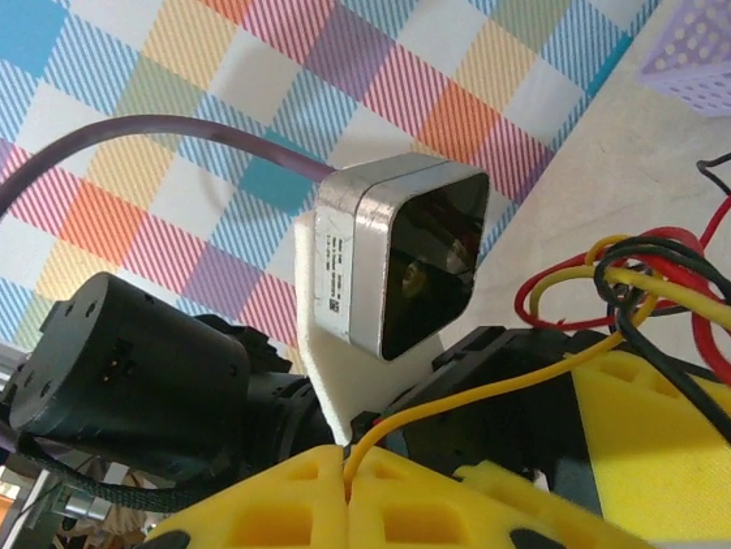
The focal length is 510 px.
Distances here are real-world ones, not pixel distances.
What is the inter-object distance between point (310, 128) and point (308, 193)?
8.5 cm

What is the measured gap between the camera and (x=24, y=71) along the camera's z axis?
23.04 inches

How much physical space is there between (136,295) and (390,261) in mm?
97

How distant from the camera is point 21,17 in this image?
0.569 metres

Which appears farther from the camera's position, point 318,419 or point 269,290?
point 269,290

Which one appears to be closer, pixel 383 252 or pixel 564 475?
pixel 383 252

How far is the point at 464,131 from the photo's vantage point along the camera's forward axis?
705 mm

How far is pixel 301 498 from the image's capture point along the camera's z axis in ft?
0.235

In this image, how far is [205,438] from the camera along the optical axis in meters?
0.172

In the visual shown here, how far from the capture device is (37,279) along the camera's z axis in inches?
26.11

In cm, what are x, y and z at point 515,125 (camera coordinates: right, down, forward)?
(20.5, -20.4, 71.6)

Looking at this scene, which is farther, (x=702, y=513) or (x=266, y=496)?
(x=702, y=513)

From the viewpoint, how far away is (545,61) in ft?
2.283

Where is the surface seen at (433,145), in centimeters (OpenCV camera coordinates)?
(9.1, -17.5, 70.3)

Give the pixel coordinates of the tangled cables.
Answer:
(632,281)

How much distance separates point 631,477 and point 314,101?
23.61 inches

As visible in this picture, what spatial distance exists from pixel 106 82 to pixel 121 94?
0.022 m

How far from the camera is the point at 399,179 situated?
0.383ft
